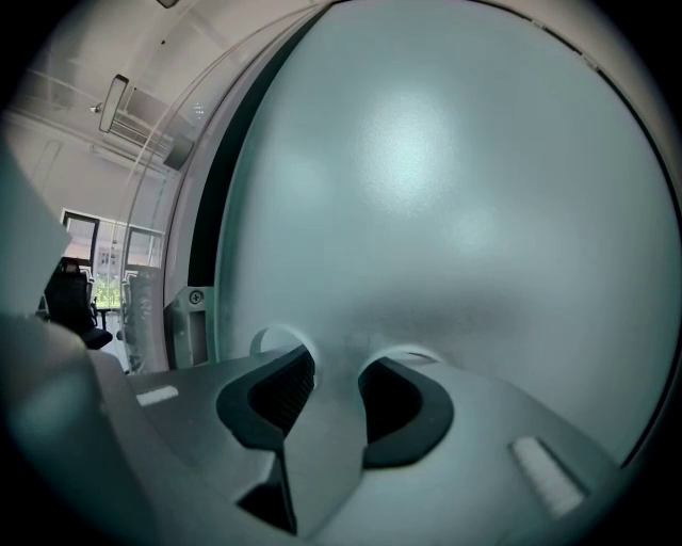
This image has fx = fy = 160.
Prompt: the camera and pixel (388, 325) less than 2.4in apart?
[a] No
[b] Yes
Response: [a] No

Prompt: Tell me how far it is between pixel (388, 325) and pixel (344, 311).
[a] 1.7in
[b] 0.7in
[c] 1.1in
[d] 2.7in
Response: [c] 1.1in

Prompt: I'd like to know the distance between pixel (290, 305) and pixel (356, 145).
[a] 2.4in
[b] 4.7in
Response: [b] 4.7in

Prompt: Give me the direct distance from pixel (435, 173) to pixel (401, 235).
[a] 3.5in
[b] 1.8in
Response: [b] 1.8in

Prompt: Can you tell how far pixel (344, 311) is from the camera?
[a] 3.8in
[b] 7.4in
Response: [a] 3.8in

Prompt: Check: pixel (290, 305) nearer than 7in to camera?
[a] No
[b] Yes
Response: [b] Yes

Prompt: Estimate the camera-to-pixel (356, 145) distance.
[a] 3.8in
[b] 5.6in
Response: [a] 3.8in

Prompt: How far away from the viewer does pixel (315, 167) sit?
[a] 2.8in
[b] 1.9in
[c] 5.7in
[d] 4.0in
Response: [d] 4.0in

